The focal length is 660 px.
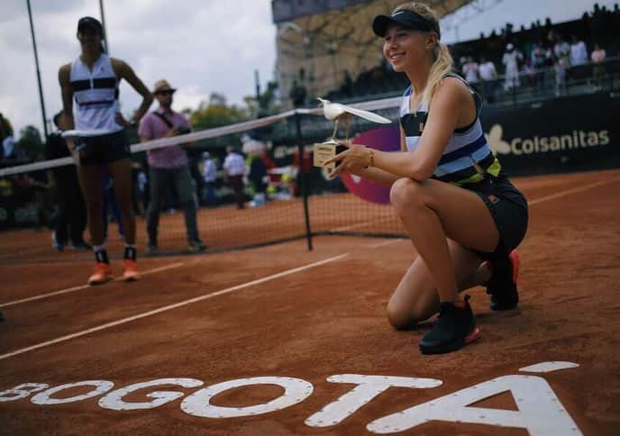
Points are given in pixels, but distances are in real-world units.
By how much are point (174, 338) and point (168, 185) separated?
16.7 ft

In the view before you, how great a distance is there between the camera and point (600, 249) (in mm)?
5590

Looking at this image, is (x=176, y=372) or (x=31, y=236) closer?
(x=176, y=372)

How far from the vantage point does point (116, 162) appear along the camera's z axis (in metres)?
6.44

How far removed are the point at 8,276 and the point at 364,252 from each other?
4.66 meters

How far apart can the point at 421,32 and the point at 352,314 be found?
1.84 metres

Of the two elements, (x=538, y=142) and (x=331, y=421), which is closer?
(x=331, y=421)

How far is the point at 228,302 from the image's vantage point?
17.0ft

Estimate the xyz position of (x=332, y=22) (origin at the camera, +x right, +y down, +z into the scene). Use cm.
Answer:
(125, -1103, 3738)

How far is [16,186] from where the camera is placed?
19.0 meters

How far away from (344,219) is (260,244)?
371 centimetres

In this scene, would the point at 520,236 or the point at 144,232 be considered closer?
the point at 520,236

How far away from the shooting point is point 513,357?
305 cm

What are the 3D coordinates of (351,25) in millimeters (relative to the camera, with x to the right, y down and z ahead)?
(2342, -10753, 36938)

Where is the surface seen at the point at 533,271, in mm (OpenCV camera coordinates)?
(1722, 414, 5102)

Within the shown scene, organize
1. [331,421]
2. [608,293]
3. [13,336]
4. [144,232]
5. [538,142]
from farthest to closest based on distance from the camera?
[538,142] → [144,232] → [13,336] → [608,293] → [331,421]

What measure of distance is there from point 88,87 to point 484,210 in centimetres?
435

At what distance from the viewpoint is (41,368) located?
3771 millimetres

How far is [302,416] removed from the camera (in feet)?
8.51

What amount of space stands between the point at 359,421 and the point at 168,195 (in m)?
18.4

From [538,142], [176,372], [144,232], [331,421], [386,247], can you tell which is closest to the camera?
[331,421]

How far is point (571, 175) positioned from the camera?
51.9 feet

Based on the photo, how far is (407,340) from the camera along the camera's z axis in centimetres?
358
